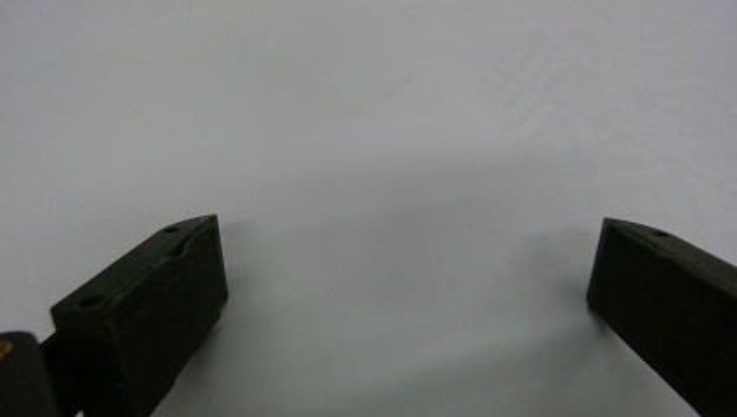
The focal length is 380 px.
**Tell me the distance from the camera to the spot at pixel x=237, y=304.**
Approximately 4.3 inches.

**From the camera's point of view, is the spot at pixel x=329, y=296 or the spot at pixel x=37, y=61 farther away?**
The spot at pixel x=37, y=61.

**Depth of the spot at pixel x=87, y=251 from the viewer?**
Approximately 4.6 inches.

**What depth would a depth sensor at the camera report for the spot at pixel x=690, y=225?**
Approximately 4.7 inches.

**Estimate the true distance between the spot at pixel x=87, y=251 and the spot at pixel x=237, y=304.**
Approximately 2.0 inches.

